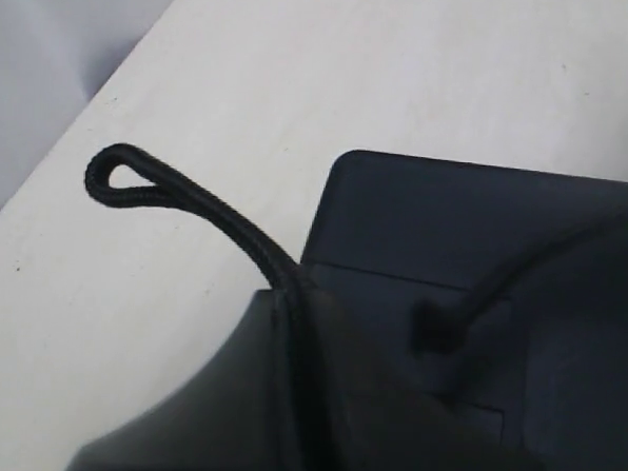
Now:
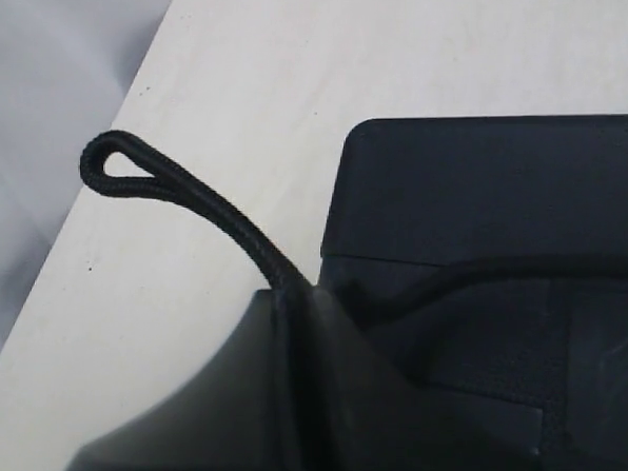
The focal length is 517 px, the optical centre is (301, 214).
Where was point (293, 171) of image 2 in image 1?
[259, 197]
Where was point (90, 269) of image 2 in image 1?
[18, 269]
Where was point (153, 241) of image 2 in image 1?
[100, 246]
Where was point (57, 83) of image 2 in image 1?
[25, 74]
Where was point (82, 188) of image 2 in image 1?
[25, 184]
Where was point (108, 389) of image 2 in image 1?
[23, 394]
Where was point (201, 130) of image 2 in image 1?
[168, 146]
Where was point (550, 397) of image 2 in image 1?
[512, 402]
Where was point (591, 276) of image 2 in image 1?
[549, 302]
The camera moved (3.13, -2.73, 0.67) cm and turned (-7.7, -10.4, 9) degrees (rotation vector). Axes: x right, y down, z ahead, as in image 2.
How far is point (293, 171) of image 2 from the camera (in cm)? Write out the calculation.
In image 1: (259, 197)
Lens distortion: small
Without the rotation = (259, 197) rotated by (7.7, 10.4, -9) degrees = (345, 126)
Disparity in x = 345 − 293 = 52 px
Pixels from centre = 345 − 301 = 44 px
Depth = (focal length × move right − pixels from centre × move ahead) ÷ disparity = (517 × 3.13 − 44 × 0.67) ÷ 52 = (1618.21 − 29.48) ÷ 52 = 1588.73 ÷ 52 = 30.6 cm
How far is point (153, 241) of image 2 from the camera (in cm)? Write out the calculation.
In image 1: (100, 246)
Lens distortion: small
Without the rotation = (100, 246) rotated by (7.7, 10.4, -9) degrees = (204, 199)
Disparity in x = 204 − 153 = 51 px
Pixels from centre = 204 − 301 = -97 px
Depth = (focal length × move right − pixels from centre × move ahead) ÷ disparity = (517 × 3.13 − (-97) × 0.67) ÷ 51 = (1618.21 − (-64.99)) ÷ 51 = 1683.2 ÷ 51 = 33.0 cm
